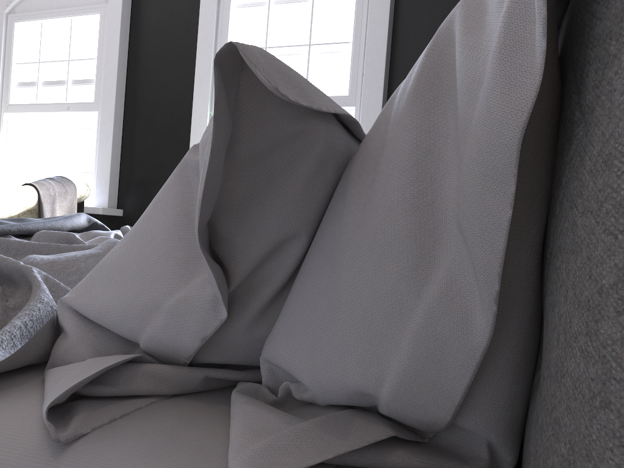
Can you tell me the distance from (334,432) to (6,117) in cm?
679

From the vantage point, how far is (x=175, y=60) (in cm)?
535

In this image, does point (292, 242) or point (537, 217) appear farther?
point (292, 242)

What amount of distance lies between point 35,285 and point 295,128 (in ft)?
1.80

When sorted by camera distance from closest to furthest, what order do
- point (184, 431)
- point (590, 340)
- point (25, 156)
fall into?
point (590, 340) → point (184, 431) → point (25, 156)

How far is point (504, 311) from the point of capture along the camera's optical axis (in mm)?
460

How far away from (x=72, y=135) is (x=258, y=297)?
230 inches

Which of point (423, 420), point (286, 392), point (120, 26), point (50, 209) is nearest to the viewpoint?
point (423, 420)

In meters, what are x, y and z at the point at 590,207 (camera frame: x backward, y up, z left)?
(-0.34, 0.02, -0.17)

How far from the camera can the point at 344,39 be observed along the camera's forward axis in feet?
15.1

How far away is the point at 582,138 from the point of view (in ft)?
1.21

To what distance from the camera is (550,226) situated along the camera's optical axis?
1.44 feet

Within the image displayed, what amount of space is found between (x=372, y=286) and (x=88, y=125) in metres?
5.88

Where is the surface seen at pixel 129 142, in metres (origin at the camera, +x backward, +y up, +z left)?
(-5.55, 1.05, 1.87)

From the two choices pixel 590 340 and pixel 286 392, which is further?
pixel 286 392

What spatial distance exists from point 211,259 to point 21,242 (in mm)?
1016

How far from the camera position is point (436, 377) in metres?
0.48

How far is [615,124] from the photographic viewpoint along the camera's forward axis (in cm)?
31

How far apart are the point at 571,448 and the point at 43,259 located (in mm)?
1112

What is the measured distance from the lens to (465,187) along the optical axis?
17.2 inches

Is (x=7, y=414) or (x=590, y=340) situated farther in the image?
(x=7, y=414)

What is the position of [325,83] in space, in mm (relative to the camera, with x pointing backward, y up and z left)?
(-4663, 1390, -113)

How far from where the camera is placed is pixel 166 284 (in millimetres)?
661
